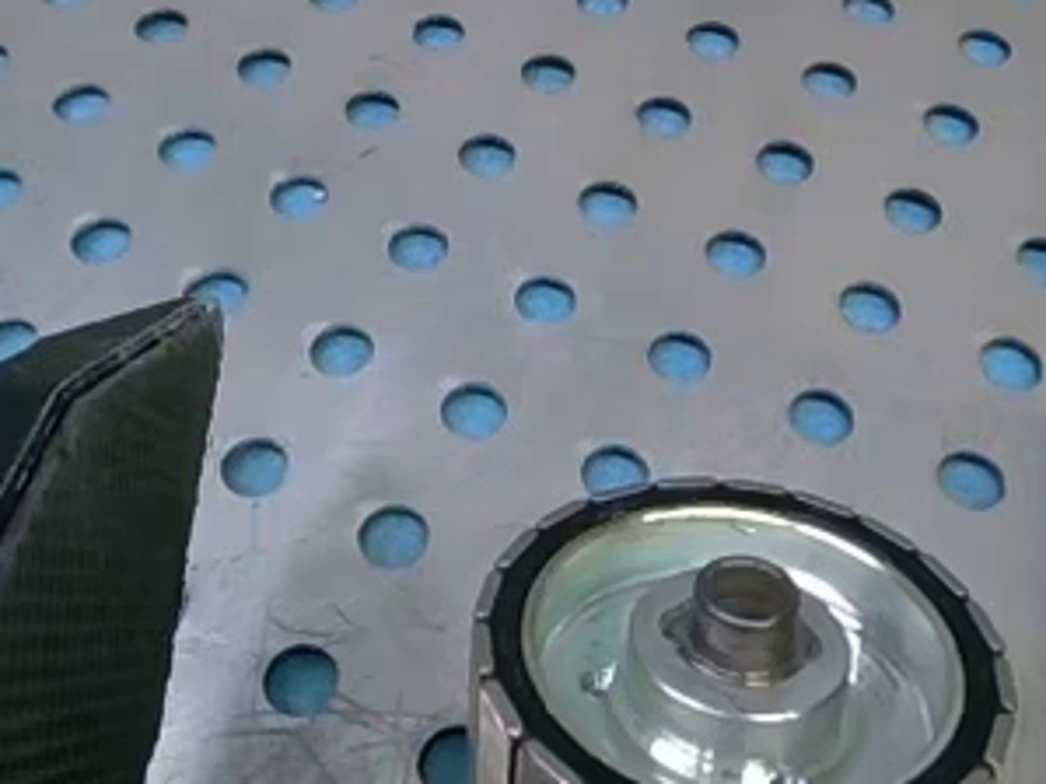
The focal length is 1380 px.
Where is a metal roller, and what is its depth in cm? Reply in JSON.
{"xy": [743, 701], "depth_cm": 9.2}
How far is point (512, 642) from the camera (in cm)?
10.3
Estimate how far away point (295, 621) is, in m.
0.13
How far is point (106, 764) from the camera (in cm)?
7.6
